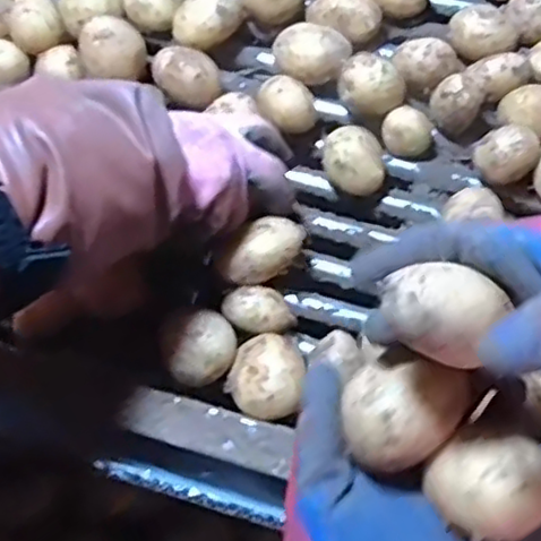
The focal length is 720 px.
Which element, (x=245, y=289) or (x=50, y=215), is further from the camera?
(x=245, y=289)

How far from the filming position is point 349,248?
0.541 m

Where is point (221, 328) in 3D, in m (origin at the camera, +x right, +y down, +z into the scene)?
(-0.032, 0.037, 0.490)

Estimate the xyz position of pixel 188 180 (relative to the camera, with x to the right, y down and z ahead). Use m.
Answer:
(-0.049, -0.055, 0.438)

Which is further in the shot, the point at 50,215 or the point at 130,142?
the point at 130,142

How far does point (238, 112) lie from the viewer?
20.55 inches

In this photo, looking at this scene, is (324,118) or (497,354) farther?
(324,118)

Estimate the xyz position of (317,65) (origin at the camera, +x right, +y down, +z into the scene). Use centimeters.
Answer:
(3.5, -15.6, 53.3)

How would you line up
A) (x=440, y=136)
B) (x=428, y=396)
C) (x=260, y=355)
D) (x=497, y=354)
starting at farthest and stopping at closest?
(x=440, y=136)
(x=260, y=355)
(x=428, y=396)
(x=497, y=354)

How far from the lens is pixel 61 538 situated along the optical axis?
1.877 feet

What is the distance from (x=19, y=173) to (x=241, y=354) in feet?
0.648

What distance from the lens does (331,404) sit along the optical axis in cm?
36.9

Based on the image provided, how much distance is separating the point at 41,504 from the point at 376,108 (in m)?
0.381

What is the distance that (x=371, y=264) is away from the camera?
0.339m

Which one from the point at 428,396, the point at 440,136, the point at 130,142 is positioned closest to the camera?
the point at 428,396

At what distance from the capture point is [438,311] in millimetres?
303

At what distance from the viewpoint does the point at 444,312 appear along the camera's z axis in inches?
11.91

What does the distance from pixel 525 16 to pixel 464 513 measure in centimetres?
37.6

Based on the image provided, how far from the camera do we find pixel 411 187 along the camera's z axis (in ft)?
1.782

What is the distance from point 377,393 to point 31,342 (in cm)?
25.1

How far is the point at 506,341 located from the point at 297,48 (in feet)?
1.097

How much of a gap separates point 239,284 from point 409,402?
0.607 ft

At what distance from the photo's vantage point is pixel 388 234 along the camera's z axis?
53.2 centimetres
